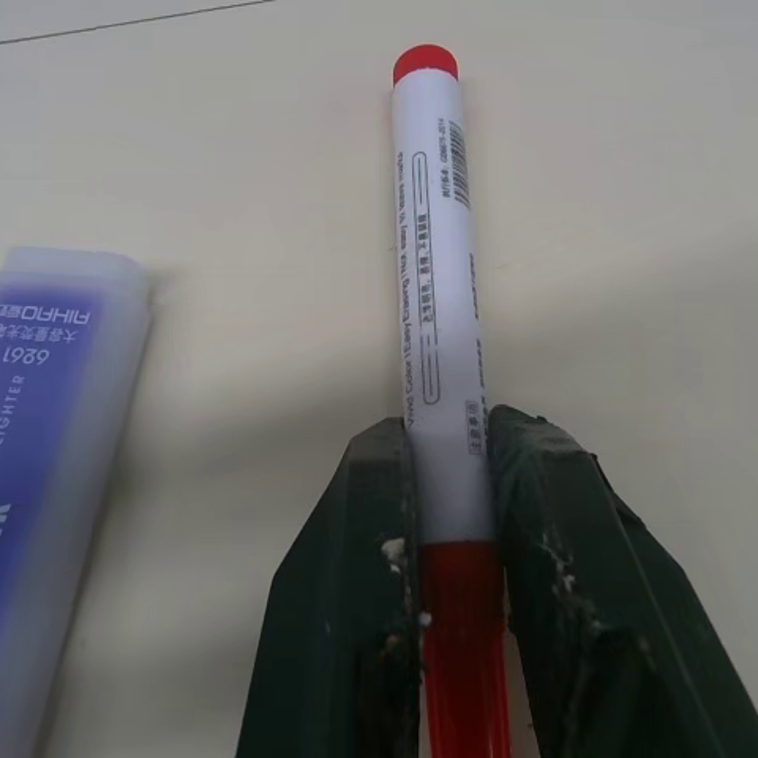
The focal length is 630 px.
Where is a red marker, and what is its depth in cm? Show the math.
Location: (439, 327)
Opposite edges: (405, 406), (484, 400)
Size in pixels = √((484 - 405)² + (406 - 400)²) = 79 px
Real size ≈ 1.2 cm
Distance from the camera = focal length × real size / size in pixels = 630 × 1.2 / 79 = 9.6 cm
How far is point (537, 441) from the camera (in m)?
0.084
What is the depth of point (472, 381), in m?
0.099
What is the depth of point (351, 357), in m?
0.109
